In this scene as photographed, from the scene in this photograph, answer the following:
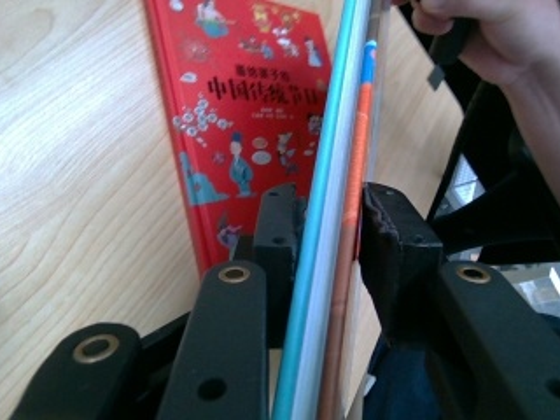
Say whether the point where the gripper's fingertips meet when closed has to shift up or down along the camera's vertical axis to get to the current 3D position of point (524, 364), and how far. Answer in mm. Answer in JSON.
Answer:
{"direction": "down", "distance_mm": 19}

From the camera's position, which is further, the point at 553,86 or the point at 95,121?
the point at 553,86

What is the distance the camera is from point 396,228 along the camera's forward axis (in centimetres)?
8.4

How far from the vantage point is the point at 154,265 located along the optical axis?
242 mm

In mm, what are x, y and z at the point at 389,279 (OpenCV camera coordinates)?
(24, 15, 83)

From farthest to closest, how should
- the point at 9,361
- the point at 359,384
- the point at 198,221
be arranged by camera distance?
the point at 359,384 > the point at 198,221 > the point at 9,361

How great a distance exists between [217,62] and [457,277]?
266 mm

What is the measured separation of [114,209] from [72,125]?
0.06 m

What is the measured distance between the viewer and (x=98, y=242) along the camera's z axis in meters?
0.23

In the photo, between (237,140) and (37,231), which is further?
(237,140)

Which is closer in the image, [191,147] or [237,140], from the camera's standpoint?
[191,147]

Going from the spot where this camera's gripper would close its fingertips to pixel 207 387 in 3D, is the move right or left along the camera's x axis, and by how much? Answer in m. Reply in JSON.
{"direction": "left", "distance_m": 0.023}

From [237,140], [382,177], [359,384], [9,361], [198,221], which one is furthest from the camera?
[382,177]

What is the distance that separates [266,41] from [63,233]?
0.22m

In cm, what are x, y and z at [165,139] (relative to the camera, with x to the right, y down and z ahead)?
(-7.9, -4.9, 26.4)

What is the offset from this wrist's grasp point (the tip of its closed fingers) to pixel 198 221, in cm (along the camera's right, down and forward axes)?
(-6.7, 0.6, 14.4)

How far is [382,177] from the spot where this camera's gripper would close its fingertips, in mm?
303

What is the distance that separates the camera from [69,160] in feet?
0.74

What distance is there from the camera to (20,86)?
0.22 metres

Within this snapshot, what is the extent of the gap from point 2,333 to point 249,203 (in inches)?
6.30

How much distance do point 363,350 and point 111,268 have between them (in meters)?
0.22

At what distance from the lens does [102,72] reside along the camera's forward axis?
248mm

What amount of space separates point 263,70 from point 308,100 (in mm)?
50

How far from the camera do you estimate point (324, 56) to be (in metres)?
0.37

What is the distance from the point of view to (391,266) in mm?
82

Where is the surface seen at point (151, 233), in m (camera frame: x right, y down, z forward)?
(-0.082, 0.015, 0.245)

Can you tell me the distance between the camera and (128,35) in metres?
0.26
